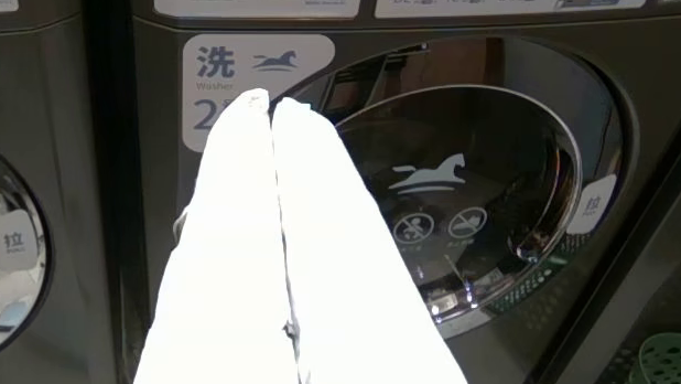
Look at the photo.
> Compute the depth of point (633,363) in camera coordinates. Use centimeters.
132.6 centimetres
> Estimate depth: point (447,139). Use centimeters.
88.8 centimetres
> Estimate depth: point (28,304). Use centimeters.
92.0 centimetres
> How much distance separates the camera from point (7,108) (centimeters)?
70.3 centimetres
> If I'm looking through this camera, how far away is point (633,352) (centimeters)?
131.7 centimetres
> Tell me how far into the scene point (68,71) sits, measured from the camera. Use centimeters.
70.6 centimetres
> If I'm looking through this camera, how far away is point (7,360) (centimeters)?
99.6 centimetres
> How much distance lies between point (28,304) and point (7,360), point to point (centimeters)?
14.0 centimetres
